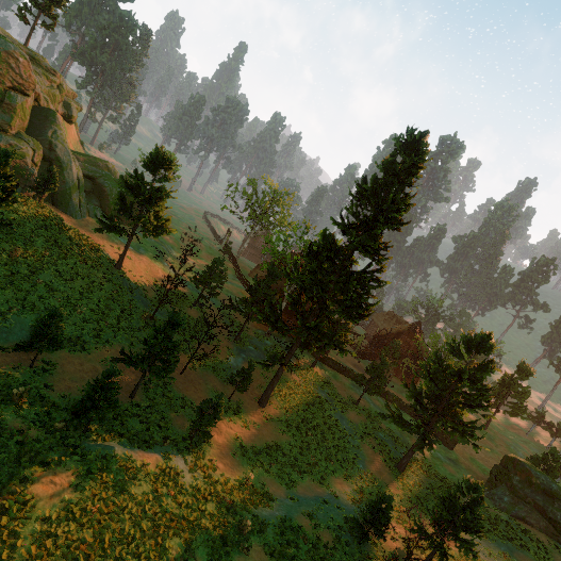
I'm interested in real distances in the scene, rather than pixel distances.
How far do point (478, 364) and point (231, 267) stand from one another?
4106 cm

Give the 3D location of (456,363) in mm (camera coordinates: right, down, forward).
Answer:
(23532, 11059, 45506)

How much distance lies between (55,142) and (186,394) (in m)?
28.1

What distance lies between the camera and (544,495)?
1166 inches

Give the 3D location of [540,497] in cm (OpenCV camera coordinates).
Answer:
(2240, 1867, 2953)

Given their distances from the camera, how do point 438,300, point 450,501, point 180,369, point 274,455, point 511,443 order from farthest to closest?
point 438,300, point 511,443, point 180,369, point 274,455, point 450,501

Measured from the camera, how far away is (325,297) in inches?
968

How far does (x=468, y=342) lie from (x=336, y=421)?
1373 centimetres

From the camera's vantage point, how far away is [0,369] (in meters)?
16.9

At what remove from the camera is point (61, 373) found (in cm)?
1942

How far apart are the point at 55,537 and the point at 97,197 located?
37933 mm

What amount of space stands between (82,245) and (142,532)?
2411 centimetres

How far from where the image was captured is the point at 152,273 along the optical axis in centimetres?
3863

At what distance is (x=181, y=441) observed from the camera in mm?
20869

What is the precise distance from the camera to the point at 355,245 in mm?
24557

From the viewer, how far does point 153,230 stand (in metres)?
30.9

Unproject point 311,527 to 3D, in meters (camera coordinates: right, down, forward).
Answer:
(1.76, 13.93, 19.66)

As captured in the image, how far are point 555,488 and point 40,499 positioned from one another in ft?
124

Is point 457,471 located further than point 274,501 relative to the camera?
Yes

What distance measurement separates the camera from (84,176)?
40500mm

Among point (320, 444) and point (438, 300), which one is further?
point (438, 300)

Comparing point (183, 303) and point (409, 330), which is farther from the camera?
point (409, 330)

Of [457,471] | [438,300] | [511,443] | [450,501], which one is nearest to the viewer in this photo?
[450,501]
